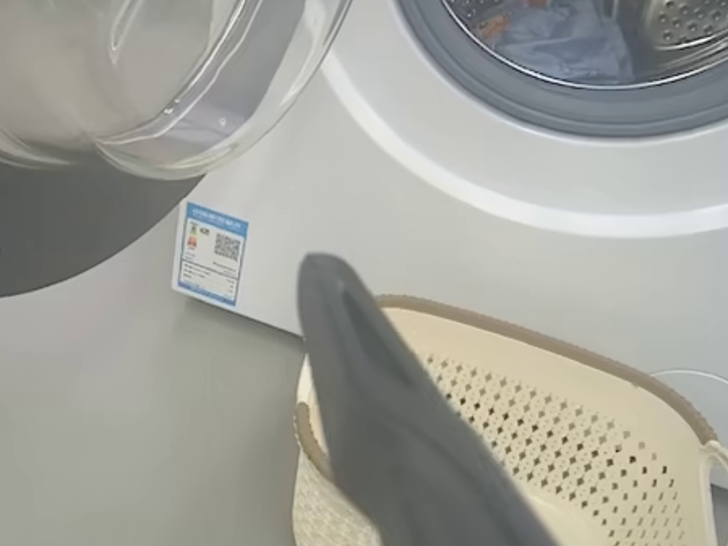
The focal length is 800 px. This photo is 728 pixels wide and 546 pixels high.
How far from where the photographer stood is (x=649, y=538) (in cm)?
65.6

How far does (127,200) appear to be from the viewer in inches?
17.83

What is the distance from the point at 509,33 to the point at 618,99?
14.4 cm

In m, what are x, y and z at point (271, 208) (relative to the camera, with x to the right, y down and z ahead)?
(-0.079, -0.054, 0.691)

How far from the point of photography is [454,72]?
605 mm

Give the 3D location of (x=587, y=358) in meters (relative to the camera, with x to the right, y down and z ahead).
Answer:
(0.160, 0.061, 0.657)

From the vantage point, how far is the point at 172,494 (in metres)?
0.622

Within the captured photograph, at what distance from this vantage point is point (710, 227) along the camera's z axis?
0.614 metres

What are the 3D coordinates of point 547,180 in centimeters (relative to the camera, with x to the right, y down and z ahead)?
(13.4, -7.1, 63.7)

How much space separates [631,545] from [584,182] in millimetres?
269

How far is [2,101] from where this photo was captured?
0.306 metres

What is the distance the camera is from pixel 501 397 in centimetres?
68.9

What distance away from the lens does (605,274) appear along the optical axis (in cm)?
65.3

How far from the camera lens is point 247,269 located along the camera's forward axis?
736 mm

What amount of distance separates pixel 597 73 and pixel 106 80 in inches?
19.49
